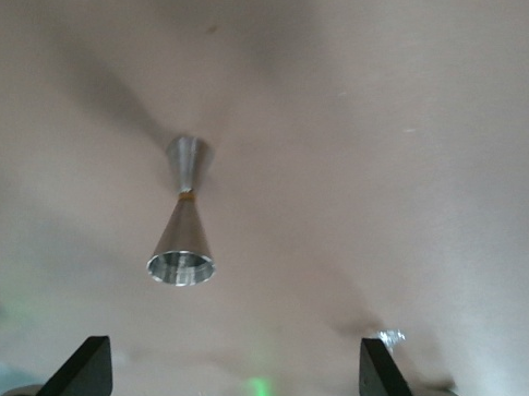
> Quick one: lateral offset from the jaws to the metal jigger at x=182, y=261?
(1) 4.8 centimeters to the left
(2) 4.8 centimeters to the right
(1) 4.8 centimeters to the left
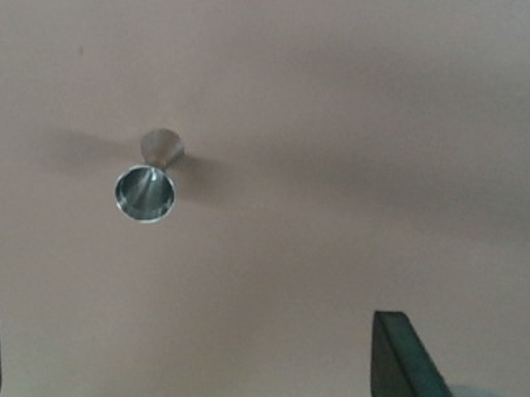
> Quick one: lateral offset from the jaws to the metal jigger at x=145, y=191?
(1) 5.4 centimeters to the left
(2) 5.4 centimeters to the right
(1) 5.4 centimeters to the left
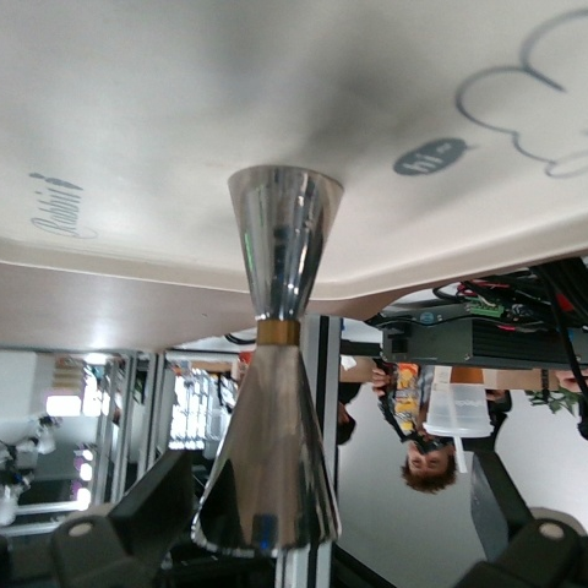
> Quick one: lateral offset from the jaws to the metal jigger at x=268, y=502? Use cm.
1.7 centimeters to the left
